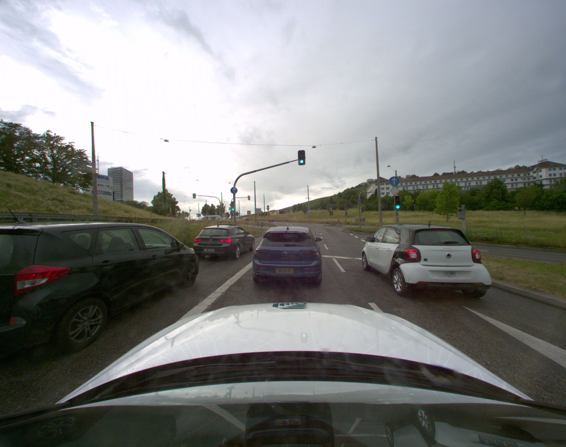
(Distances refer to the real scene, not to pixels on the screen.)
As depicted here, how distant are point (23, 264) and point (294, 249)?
4.00 metres

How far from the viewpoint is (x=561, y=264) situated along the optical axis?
24.7 ft

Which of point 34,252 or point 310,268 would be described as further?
point 310,268

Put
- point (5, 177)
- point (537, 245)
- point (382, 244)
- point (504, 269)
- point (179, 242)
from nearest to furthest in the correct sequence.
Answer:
point (179, 242), point (382, 244), point (504, 269), point (537, 245), point (5, 177)

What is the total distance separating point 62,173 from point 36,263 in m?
50.1

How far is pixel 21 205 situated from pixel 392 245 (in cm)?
2962

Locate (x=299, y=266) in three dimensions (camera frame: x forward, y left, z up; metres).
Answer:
(4.77, -0.27, -0.98)

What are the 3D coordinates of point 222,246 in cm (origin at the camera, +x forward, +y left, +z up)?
(823, 251, -92)

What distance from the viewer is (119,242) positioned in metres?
3.64

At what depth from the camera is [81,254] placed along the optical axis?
2.66m

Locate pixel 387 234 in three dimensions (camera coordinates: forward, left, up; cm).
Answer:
(557, -263, -31)

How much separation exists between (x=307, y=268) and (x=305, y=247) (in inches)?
18.7

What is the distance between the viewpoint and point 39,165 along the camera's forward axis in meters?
37.0

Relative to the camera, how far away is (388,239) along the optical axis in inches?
225

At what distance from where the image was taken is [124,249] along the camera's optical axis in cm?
360

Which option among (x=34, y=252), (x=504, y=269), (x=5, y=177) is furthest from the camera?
(x=5, y=177)

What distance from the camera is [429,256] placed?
4.24m

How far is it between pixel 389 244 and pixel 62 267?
5.74 m

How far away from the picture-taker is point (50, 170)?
1339 inches

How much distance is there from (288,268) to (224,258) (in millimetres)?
4731

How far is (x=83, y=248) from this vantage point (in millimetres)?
2749

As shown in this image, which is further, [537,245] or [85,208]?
[85,208]

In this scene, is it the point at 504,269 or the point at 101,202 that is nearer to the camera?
the point at 504,269
